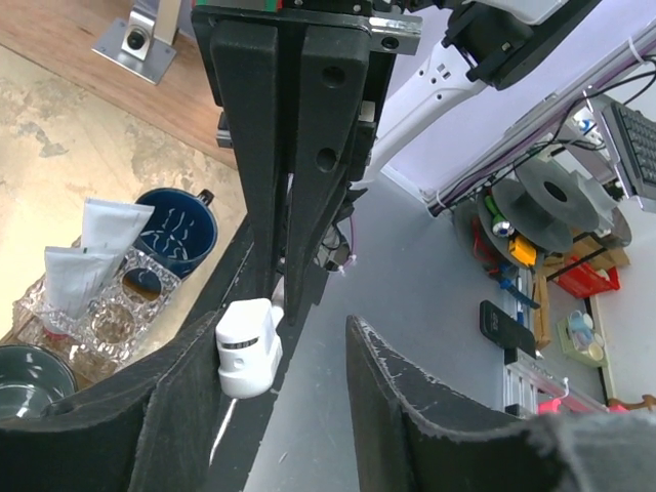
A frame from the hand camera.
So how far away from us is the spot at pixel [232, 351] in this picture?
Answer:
12.2 centimeters.
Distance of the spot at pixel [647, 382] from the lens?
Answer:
248.6 centimeters.
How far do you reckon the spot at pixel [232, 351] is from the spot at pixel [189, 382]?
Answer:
2.8 centimeters.
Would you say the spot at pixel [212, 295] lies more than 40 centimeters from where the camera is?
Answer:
Yes.
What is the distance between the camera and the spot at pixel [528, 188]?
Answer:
83.3 centimeters.
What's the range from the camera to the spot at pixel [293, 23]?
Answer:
14.4 centimeters.
